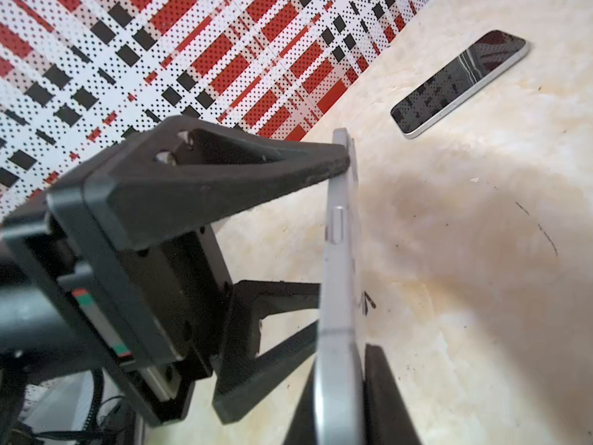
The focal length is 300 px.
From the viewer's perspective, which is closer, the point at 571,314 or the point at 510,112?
the point at 571,314

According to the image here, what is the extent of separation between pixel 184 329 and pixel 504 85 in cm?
32.3

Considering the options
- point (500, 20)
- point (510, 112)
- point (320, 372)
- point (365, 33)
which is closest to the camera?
point (320, 372)

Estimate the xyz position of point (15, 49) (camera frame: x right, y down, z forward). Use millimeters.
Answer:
(-336, -200, 424)

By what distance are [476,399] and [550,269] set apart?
0.084 metres

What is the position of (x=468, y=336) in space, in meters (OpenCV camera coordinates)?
(0.107, 0.067, 0.177)

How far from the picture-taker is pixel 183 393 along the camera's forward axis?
14.8 cm

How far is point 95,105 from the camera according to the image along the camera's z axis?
0.471m

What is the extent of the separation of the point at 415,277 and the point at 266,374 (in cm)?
13.4

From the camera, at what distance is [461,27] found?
363 millimetres

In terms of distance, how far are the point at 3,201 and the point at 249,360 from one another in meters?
0.511

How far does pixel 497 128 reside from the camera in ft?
0.784

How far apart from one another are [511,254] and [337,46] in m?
0.484

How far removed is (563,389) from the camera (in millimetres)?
134

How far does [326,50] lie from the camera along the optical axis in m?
0.530

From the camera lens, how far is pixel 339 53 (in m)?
0.538

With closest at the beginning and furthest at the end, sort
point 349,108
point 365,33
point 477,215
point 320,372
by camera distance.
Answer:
point 320,372, point 477,215, point 349,108, point 365,33

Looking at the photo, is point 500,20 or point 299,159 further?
point 500,20

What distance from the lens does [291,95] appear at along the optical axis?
54.4cm

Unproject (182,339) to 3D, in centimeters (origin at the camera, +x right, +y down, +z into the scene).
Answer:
(-4.1, 4.0, 12.6)

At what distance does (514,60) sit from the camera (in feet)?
0.850

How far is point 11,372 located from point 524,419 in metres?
0.216

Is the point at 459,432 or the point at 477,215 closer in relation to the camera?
the point at 459,432
